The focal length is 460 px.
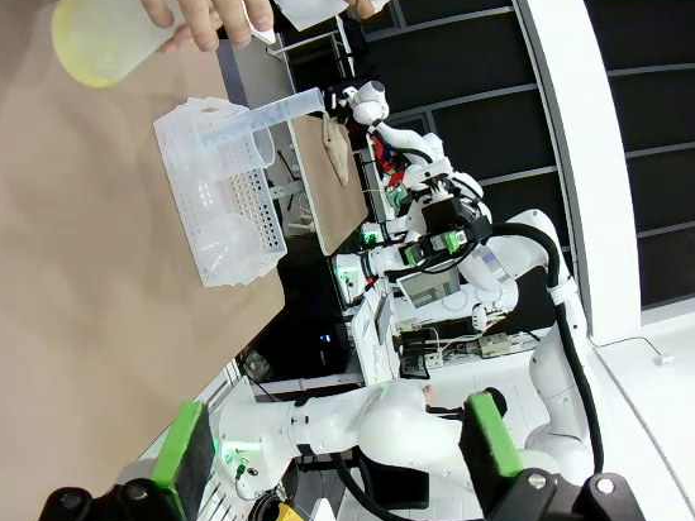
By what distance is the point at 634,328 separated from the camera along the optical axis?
4334 millimetres

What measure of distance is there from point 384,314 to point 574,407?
6.007ft

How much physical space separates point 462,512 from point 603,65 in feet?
14.12

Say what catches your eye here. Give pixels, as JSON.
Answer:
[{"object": "flask", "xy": [106, 28]}]

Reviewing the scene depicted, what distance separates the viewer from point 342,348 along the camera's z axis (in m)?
2.92

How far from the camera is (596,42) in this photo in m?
3.83

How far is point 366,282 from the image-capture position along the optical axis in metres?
2.03

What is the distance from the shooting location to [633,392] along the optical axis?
3251 mm

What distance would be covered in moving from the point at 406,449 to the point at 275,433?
0.841 ft

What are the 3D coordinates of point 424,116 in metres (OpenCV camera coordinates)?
(0.816, -1.521, 4.644)

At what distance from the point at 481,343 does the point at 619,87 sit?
3.12 m

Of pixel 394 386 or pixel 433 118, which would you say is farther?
pixel 433 118

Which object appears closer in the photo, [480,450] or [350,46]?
[480,450]

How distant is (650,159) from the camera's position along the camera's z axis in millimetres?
3990

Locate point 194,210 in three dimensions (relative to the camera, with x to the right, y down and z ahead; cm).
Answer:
(-22.8, -7.6, 65.5)

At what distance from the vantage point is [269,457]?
2.682 ft

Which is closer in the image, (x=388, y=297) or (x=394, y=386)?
(x=394, y=386)

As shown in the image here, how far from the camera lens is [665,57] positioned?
3.67m
